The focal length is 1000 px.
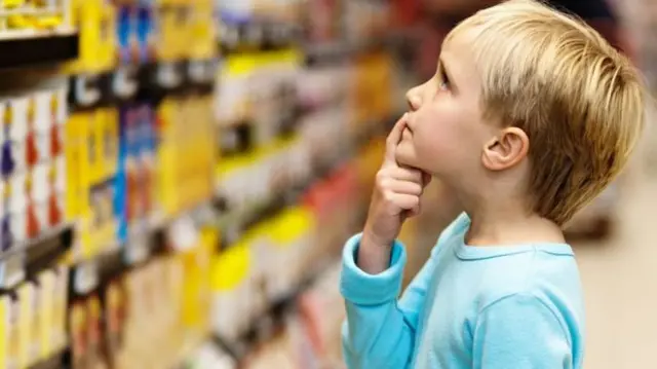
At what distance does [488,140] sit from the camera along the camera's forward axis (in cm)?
139

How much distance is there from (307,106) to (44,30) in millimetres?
2249

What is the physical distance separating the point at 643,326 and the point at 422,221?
4.11 ft

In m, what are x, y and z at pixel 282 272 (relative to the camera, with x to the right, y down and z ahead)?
(-0.16, 0.31, 3.50)

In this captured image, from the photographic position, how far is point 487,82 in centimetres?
137

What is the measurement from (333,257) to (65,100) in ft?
7.86

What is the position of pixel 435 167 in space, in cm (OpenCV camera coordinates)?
(15, -2, 142)

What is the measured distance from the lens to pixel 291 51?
3.64 m

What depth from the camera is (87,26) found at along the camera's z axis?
6.61 feet

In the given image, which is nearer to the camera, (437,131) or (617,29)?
(437,131)

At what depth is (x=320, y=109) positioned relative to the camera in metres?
4.20

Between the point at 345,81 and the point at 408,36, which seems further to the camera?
the point at 408,36

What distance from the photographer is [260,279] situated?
3.28 metres

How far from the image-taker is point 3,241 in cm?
176

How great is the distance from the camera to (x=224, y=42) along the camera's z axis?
9.57 ft

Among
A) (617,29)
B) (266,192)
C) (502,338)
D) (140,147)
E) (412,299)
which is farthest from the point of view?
(617,29)

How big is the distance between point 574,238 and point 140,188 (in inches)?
163

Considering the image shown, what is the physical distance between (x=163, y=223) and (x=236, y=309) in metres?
0.62

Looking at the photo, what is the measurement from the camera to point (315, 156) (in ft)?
13.5

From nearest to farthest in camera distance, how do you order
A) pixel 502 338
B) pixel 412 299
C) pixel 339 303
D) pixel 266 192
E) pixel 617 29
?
pixel 502 338, pixel 412 299, pixel 266 192, pixel 339 303, pixel 617 29

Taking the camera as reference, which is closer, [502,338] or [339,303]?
[502,338]

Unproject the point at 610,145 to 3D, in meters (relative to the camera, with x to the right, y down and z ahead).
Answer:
(0.39, -0.05, 1.38)

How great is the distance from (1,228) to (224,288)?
1.22 meters
